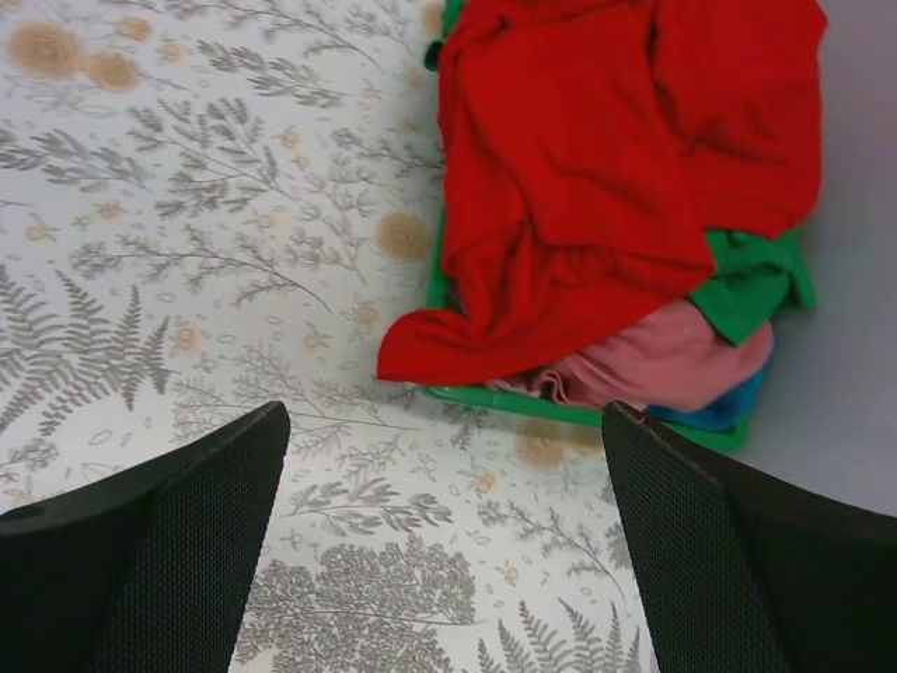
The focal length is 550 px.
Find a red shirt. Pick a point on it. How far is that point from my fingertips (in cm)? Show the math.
Where the fingertips would meet: at (443, 413), depth ≈ 14.9 cm
Red shirt: at (589, 168), depth ≈ 29.8 cm
Forward = object depth − fingertip depth = 29.8 − 14.9 = 14.9 cm
Right of the fingertips ≈ 7.7 cm
Down from the fingertips ≈ -11.3 cm
Straight-line distance = √(forward² + right² + down²) = √(14.9² + 7.7² + (-11.3)²) = 20.2 cm
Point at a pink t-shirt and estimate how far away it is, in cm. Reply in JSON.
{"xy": [673, 358], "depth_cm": 32.8}
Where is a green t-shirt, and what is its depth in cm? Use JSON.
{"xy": [750, 281], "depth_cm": 33.6}
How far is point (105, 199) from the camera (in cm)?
34.9
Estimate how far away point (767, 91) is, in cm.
30.8
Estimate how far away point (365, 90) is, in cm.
42.5
